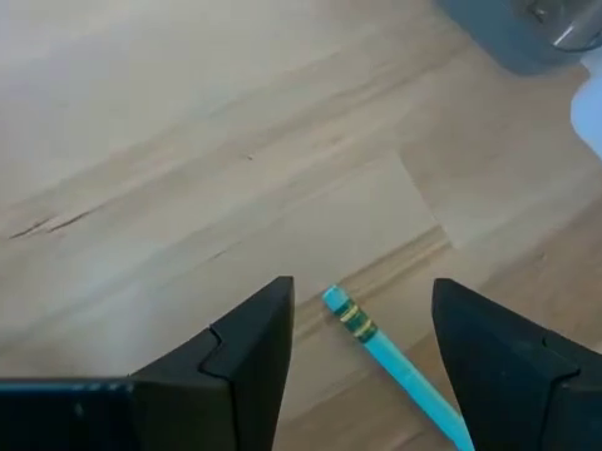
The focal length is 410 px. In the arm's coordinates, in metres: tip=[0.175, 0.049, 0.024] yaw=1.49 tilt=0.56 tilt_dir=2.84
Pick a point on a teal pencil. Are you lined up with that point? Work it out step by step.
Teal pencil: pixel (356, 320)
Going straight down, the gripper lands at: (352, 301)
Offset right in the image ≈ 0.002 m
Offset up in the image ≈ -0.007 m
Image right, in the arm's axes = (cos(yaw), sin(yaw)) = (cos(1.49), sin(1.49)) = (0.081, 0.997)
Image up, in the arm's axes = (-sin(yaw), cos(yaw)) = (-0.997, 0.081)
Move = offset right × image right + offset up × image up = 0.002 × (0.081, 0.997) + (-0.007) × (-0.997, 0.081) = (0.007, 0.001) m
New position = tip + move = (0.175, 0.049) + (0.007, 0.001) = (0.182, 0.050) m
Distance to move = √(0.007² + 0.001²) = 0.007 m
Lined up (within 0.02 m)? 0.007 < 0.02, so yes
